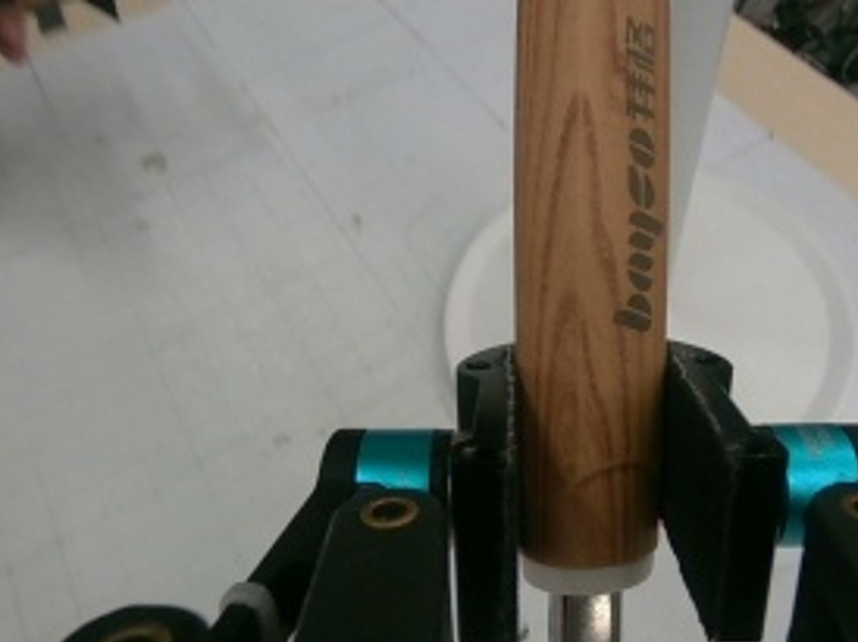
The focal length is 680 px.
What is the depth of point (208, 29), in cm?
51.5
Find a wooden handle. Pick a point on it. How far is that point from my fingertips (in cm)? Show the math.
Where the fingertips would meet: at (569, 427), depth ≈ 11.2 cm
Wooden handle: at (593, 42), depth ≈ 8.4 cm
Ahead = object depth − fingertip depth = 8.4 − 11.2 = -2.8 cm
Right of the fingertips ≈ 0.1 cm
Down from the fingertips ≈ -5.0 cm
Total distance = √(ahead² + right² + down²) = √((-2.8)² + 0.1² + (-5.0)²) = 5.7 cm
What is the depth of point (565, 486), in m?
0.09
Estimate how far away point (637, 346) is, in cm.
8.9
